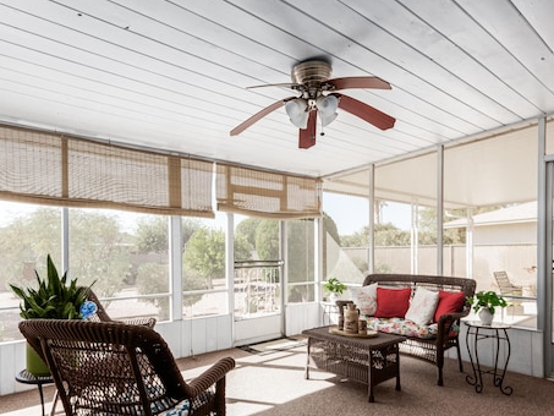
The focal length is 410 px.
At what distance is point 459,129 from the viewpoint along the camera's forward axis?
169 inches

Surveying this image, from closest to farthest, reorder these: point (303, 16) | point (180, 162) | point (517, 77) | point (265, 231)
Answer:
point (303, 16) → point (517, 77) → point (180, 162) → point (265, 231)

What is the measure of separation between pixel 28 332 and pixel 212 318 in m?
3.45

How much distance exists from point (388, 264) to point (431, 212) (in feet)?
3.04

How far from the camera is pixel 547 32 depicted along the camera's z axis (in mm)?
2439

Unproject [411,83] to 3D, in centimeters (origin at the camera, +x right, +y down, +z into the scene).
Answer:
(99, -91, 310)

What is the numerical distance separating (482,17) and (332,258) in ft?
14.5

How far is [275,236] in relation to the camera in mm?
6098

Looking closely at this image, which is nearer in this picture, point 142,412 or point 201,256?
point 142,412

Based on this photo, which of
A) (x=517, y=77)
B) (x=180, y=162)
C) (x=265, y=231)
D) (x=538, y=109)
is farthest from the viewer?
(x=265, y=231)

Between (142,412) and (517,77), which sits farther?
(517,77)

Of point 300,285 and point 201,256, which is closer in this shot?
point 201,256

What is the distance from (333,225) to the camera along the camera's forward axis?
632cm

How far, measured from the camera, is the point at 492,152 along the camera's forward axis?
445 centimetres

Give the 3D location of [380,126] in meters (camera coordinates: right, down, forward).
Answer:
(0.69, -0.53, 2.76)

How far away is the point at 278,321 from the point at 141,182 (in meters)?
2.85

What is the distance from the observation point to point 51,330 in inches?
67.5

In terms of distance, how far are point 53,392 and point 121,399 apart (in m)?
2.40

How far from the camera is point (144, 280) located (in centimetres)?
458

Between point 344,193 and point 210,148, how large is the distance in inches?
90.8

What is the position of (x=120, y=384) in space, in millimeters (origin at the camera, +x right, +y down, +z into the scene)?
(-685, 774, 1731)

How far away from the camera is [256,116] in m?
2.75

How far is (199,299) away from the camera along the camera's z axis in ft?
16.7
